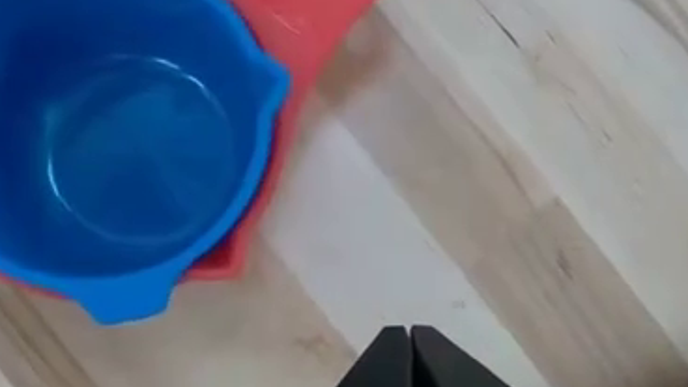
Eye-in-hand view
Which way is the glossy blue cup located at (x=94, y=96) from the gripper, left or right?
Left
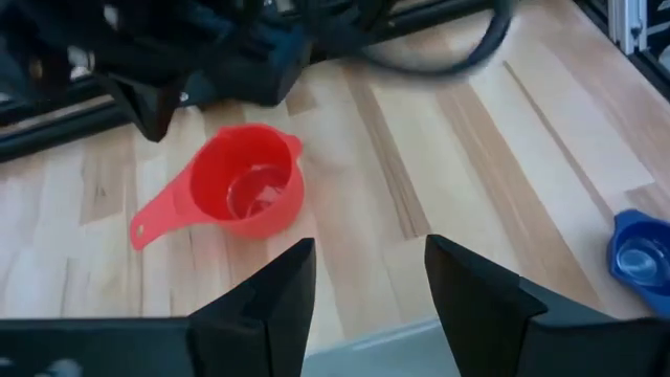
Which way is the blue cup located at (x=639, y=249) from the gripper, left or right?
Right
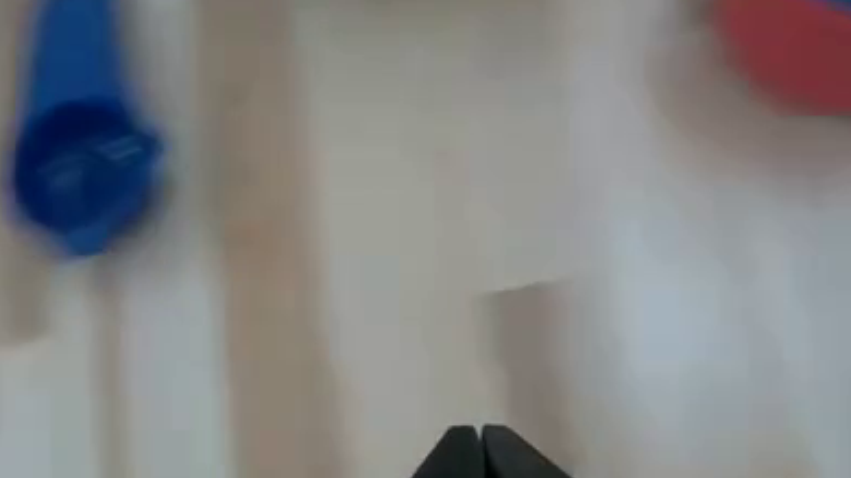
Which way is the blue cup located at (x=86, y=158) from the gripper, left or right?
Left
